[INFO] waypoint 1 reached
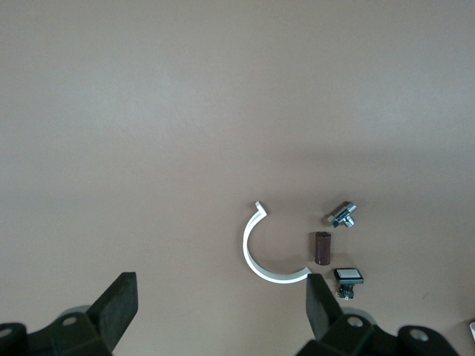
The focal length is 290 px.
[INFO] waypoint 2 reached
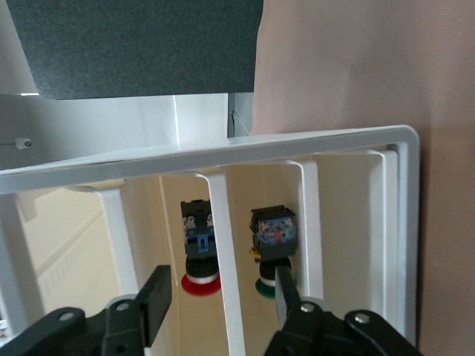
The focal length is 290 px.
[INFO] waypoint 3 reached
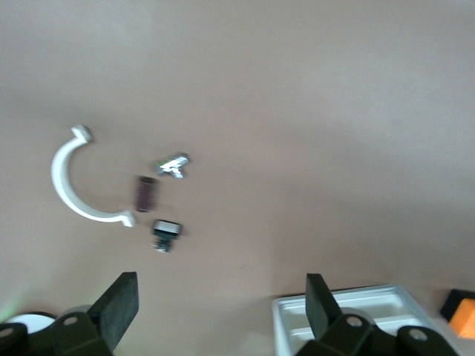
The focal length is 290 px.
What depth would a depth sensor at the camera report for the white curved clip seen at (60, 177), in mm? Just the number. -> 509
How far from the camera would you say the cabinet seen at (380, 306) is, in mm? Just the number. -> 639
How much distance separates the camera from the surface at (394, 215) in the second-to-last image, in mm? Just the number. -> 228
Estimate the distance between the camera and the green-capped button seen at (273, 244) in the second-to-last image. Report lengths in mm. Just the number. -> 249
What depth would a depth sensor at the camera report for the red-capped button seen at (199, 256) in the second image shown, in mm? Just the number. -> 230
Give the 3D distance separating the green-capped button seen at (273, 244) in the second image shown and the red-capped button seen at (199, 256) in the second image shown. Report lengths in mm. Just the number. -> 65
